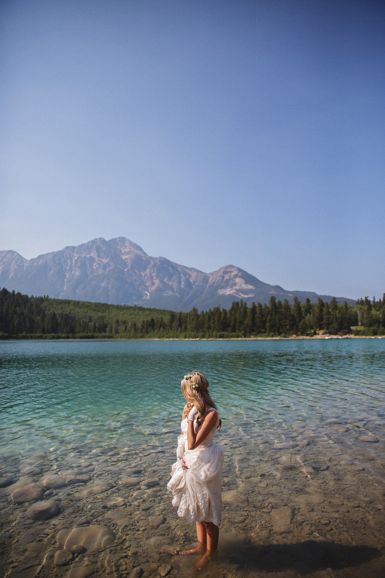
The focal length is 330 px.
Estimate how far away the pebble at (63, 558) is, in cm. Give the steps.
Edges: (53, 558), (72, 558)
True span ≈ 32.3 cm
Apparent span = 72 − 53 = 19 px
Distance from the camera = focal length × true span ÷ apparent span = 330 × 32.3 ÷ 19 = 561.0 cm
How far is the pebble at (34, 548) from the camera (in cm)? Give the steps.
Edges: (26, 546), (45, 549)
True span ≈ 34.7 cm
Apparent span = √((45 − 26)² + (549 − 546)²) = 19 px
Distance from the camera = focal length × true span ÷ apparent span = 330 × 34.7 ÷ 19 = 602.7 cm
